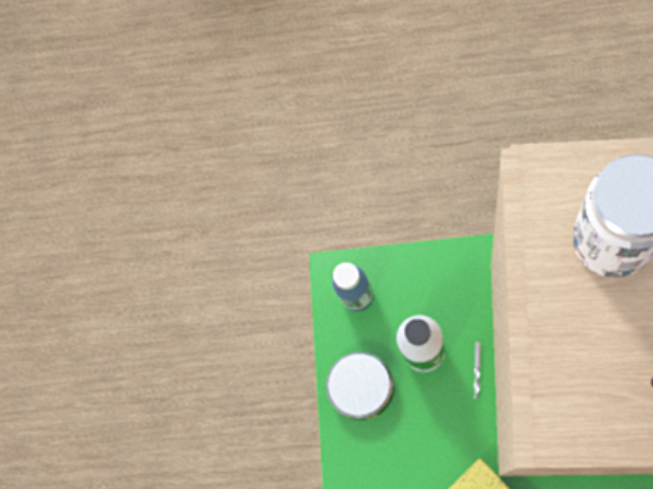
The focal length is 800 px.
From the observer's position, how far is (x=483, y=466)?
0.940 meters

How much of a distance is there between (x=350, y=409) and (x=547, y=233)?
42.0cm

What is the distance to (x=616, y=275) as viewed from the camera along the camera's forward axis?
0.640 m

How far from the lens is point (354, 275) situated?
0.973 meters

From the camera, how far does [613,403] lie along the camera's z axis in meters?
0.622

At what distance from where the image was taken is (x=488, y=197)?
202.1cm

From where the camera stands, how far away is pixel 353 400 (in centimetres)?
99.8

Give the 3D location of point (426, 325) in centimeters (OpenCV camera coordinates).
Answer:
(11.4, 9.2, 90.6)

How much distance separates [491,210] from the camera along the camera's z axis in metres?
2.010

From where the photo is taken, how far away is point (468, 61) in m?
2.142

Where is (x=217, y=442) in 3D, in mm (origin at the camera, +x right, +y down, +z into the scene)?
(-266, 485, 1958)
